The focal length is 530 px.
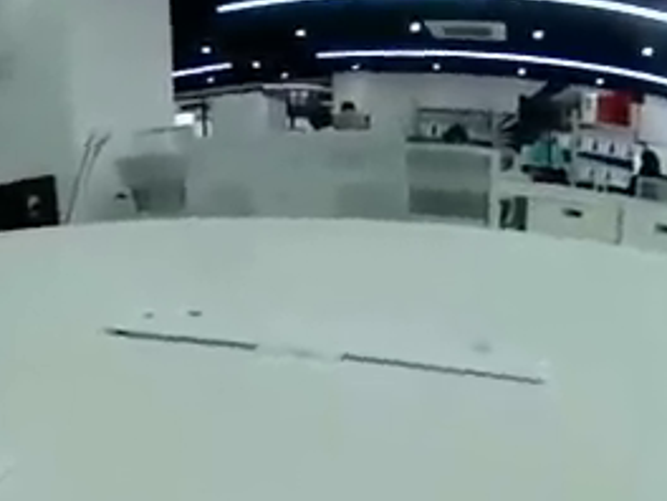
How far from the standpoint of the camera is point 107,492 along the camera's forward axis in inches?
6.97

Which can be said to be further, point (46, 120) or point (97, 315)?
point (46, 120)

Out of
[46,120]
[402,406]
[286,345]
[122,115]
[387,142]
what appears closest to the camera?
[402,406]

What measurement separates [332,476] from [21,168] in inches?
120.76

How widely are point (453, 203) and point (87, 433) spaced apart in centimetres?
192.9

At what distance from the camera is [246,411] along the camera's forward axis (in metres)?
0.25

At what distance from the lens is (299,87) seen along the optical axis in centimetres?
587.6

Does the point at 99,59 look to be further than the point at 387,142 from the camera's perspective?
Yes

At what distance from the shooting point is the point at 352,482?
0.628 ft

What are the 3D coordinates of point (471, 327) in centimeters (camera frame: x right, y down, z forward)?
(10.0, 5.2, 37.6)

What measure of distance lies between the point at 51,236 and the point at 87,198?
193.1cm

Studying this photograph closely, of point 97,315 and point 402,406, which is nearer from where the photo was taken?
point 402,406

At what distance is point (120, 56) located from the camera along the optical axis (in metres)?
2.90

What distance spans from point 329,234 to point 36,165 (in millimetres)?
2494

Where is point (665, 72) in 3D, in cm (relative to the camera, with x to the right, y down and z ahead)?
(400.5, -243.7, 534.9)

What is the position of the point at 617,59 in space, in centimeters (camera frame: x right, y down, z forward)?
(343.6, -253.1, 558.0)

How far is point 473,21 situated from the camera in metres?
5.66

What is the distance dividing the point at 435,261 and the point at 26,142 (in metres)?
2.77

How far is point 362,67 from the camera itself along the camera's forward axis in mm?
6268

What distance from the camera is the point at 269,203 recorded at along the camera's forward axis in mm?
1142

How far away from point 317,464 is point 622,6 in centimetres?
552.4

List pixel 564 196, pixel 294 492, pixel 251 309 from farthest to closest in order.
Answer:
pixel 564 196
pixel 251 309
pixel 294 492

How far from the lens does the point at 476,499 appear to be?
17.9 centimetres
